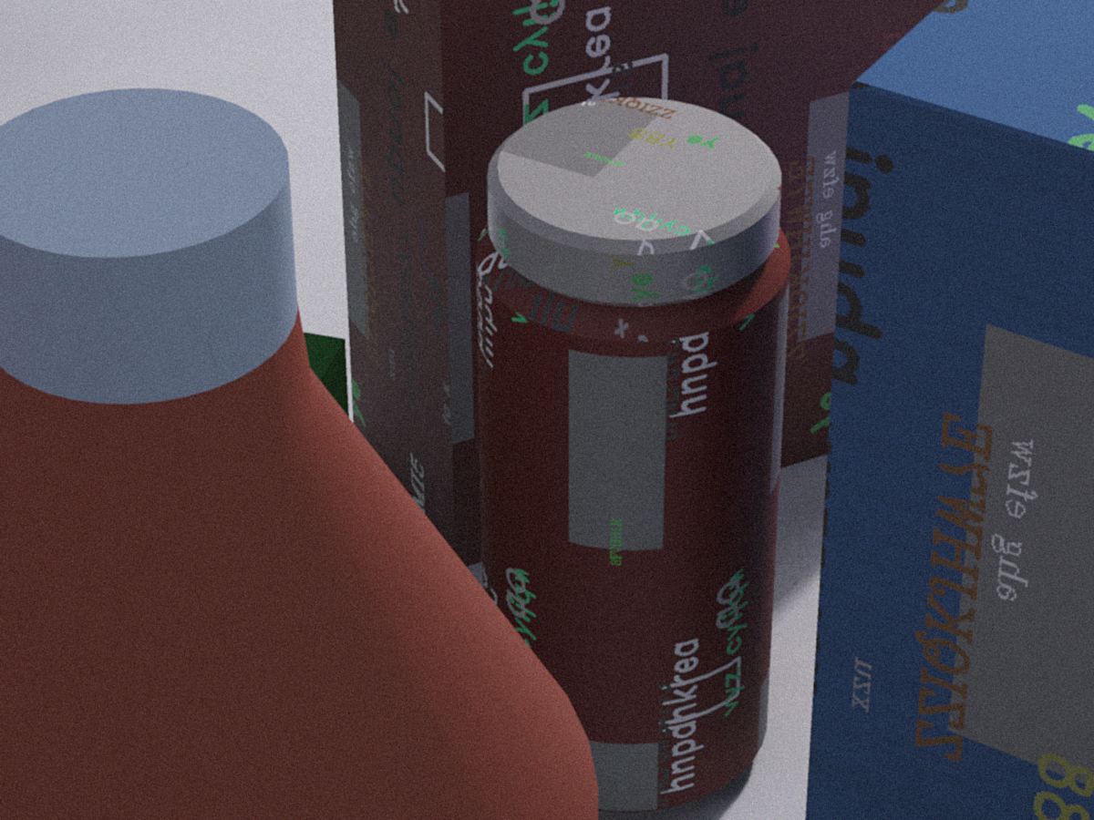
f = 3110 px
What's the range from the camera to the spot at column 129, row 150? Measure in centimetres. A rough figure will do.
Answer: 29 cm
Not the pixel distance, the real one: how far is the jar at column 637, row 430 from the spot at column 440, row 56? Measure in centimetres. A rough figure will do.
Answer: 10 cm
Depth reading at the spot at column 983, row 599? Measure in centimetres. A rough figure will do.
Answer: 57 cm
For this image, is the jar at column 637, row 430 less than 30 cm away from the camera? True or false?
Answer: false
